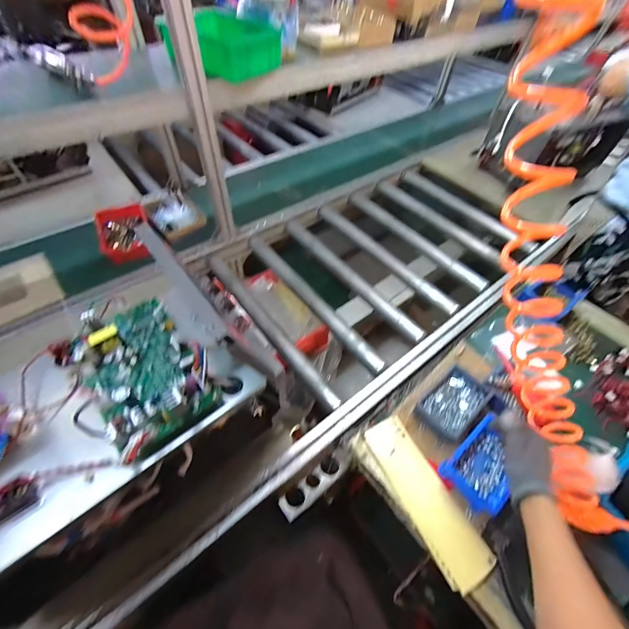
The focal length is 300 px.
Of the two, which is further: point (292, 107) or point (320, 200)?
point (292, 107)

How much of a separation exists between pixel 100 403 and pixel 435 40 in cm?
143.7

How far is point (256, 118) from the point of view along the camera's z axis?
164.4 centimetres

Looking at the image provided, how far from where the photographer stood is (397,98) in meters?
1.767

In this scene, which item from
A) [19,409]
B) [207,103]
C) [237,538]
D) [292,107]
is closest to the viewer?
[19,409]

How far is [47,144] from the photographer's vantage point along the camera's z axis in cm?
57.2

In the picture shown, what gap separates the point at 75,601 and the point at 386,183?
4.497 ft

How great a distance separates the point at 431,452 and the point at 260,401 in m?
0.351

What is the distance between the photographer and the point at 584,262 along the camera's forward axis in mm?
1072

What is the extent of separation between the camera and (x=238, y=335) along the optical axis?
1.203 feet

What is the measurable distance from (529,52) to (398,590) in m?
2.019

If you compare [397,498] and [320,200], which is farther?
[320,200]

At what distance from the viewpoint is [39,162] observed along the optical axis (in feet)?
3.444

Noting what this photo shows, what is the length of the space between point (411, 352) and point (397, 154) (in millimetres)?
1090

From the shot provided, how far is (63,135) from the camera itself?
580 millimetres

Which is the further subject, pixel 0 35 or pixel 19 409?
pixel 0 35

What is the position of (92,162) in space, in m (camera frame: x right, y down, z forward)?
(-0.828, -0.565, 1.134)

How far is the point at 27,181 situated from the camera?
3.482 feet

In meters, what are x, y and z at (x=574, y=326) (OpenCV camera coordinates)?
(0.675, 0.032, 0.794)

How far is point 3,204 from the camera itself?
1.084m

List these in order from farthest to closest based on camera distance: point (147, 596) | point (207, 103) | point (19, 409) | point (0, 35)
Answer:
point (0, 35)
point (207, 103)
point (147, 596)
point (19, 409)

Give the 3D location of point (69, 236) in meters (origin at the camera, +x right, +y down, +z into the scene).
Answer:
(-0.756, -0.242, 0.938)

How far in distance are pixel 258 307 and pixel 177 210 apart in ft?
1.583
